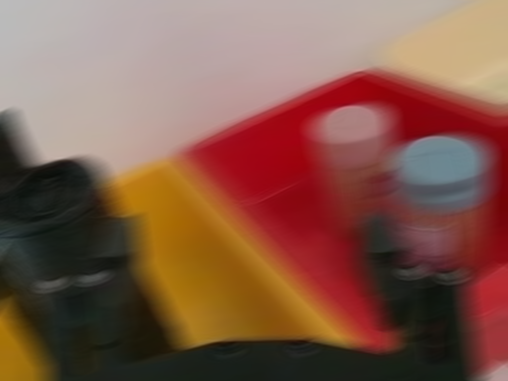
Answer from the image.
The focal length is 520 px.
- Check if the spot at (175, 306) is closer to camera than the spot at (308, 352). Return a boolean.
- False
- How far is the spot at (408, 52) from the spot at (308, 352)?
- About 42.1cm
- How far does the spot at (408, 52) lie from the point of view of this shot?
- About 48.2cm
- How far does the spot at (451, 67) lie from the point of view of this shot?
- About 51.1cm
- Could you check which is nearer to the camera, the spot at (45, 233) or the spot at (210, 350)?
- The spot at (210, 350)
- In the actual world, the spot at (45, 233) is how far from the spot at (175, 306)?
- About 20.0cm
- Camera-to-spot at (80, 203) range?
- About 18.2cm
